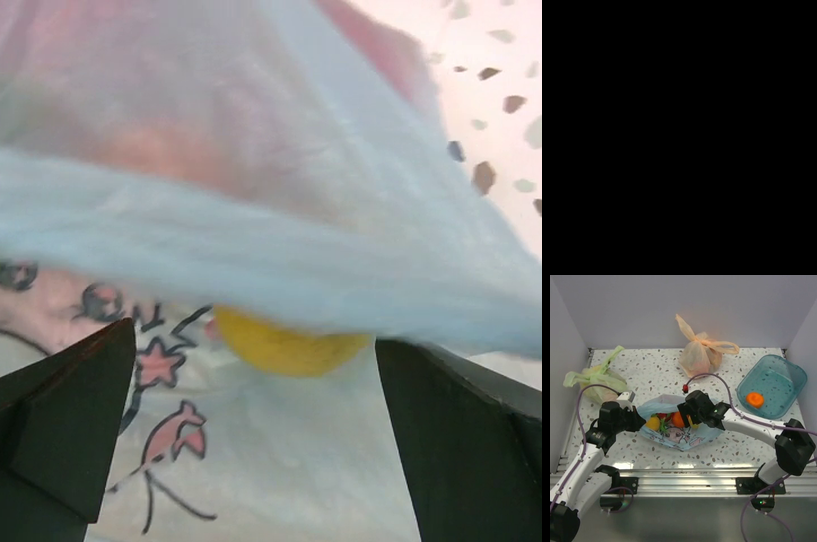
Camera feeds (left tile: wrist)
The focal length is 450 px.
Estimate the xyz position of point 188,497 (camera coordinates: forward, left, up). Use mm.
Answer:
(198, 38, -103)

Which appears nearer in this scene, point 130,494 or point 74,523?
point 74,523

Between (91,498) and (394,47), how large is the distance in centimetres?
23.3

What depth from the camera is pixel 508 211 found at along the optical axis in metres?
0.24

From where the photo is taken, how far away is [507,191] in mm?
239

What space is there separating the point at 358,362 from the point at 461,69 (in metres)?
0.16

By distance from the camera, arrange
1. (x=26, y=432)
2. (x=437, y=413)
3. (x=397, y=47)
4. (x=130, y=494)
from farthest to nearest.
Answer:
1. (x=397, y=47)
2. (x=130, y=494)
3. (x=437, y=413)
4. (x=26, y=432)

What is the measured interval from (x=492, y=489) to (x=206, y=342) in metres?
0.18

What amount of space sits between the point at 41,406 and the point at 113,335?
0.144 ft

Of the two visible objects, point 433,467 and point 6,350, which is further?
point 6,350

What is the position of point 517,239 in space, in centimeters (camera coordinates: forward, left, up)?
(24.3, -13.3, 1.7)

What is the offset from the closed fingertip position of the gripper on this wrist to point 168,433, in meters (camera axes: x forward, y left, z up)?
(0.089, 0.050, -0.068)

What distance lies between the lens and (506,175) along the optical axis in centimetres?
23.8

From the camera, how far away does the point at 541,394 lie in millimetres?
87

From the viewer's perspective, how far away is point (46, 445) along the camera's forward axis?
0.282 feet

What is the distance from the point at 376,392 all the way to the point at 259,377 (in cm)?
6.6

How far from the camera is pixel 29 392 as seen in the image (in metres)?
0.08

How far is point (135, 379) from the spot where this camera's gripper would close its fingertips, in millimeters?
121

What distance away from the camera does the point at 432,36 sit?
227 mm

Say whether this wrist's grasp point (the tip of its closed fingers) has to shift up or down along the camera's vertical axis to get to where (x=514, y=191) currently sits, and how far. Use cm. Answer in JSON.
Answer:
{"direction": "up", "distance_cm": 6.3}

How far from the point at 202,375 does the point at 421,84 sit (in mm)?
192

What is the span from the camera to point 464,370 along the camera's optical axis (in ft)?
0.32

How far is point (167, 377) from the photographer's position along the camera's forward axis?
242 mm

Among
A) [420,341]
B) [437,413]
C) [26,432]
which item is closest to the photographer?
[26,432]

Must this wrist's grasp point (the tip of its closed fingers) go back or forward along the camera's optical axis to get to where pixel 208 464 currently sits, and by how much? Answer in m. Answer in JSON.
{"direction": "forward", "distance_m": 0.056}

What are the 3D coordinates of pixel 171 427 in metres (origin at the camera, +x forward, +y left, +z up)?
(0.240, 0.054, -0.085)
